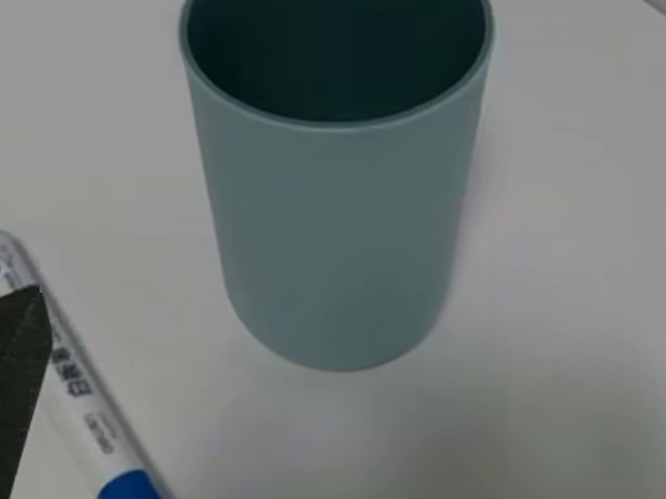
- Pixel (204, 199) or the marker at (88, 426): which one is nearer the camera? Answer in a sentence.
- Of pixel (204, 199) and the marker at (88, 426), the shallower in depth is the marker at (88, 426).
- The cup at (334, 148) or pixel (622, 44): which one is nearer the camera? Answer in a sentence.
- Of the cup at (334, 148) and pixel (622, 44), the shallower in depth is the cup at (334, 148).
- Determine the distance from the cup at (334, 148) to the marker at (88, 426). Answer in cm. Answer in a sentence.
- A straight line from the cup at (334, 148) to the marker at (88, 426) would be 11 cm long.
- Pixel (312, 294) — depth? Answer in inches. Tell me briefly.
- The distance between the lens and pixel (312, 294) is 10 in.
